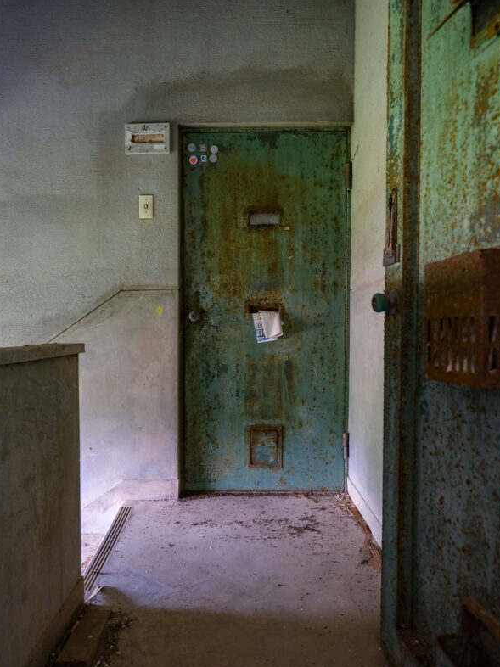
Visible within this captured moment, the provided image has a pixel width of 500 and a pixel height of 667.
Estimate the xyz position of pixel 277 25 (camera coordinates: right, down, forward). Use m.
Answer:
(0.17, -1.98, 2.97)

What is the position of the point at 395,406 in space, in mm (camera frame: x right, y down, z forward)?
(462, 236, 1426)

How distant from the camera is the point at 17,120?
9.79ft

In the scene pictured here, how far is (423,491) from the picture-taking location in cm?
132

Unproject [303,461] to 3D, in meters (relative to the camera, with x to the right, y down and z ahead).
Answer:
(0.37, 0.89, 3.07)

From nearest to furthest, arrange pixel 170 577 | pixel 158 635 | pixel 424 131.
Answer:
pixel 424 131, pixel 158 635, pixel 170 577

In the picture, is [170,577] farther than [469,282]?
Yes

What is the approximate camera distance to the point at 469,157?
1.10 metres

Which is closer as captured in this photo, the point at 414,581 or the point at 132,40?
the point at 414,581

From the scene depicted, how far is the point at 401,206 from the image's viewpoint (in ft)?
4.55

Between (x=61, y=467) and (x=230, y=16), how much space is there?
2943 mm

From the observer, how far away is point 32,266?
2.99 meters

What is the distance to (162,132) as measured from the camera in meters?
2.94

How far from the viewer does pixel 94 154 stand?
298 cm

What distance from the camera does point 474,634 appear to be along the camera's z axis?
3.40 feet

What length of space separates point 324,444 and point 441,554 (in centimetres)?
187

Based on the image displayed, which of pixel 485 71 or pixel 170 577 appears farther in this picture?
pixel 170 577

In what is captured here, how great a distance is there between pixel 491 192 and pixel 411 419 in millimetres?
687

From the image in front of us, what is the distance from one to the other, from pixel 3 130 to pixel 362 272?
8.27ft

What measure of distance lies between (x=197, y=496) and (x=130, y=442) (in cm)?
58

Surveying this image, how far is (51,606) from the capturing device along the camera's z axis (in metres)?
1.40

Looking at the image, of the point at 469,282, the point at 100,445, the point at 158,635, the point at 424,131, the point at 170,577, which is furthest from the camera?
the point at 100,445

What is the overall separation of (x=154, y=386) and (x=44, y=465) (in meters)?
1.56
